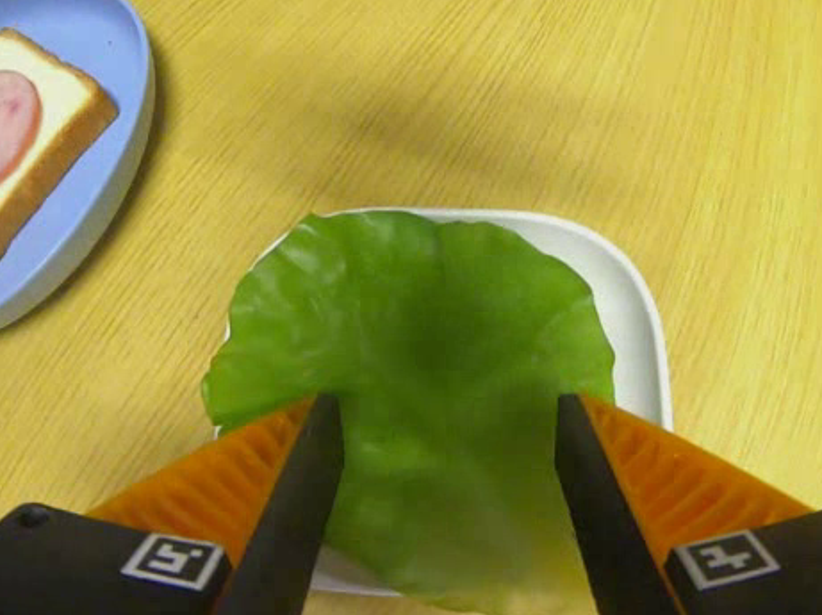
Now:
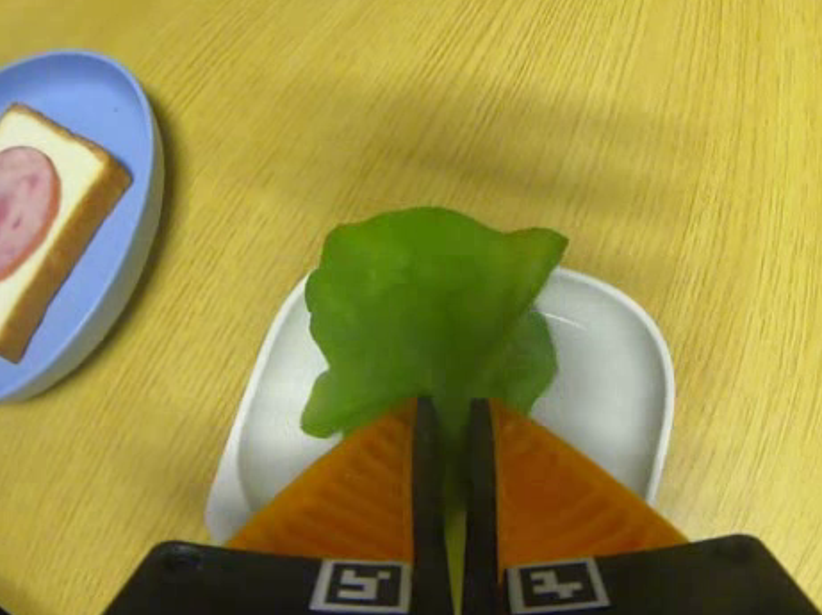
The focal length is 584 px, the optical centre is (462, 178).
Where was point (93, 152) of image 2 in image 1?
[81, 81]
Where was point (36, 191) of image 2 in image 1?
[16, 117]
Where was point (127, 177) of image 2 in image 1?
[113, 109]
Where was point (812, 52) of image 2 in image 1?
[818, 60]
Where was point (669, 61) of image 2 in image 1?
[680, 52]
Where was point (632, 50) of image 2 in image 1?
[644, 37]
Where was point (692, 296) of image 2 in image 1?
[690, 283]
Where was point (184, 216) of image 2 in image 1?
[169, 155]
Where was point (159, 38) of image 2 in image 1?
out of view
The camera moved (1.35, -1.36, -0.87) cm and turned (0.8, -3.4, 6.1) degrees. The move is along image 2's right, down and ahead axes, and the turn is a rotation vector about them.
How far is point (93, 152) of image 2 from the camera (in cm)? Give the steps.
Same point in image 1: (81, 81)
Lens distortion: too large to triangulate
Estimated depth ≈ 22.4 cm
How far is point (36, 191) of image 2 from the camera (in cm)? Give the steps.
Same point in image 1: (16, 117)
Lens distortion: too large to triangulate
Estimated depth ≈ 20.9 cm
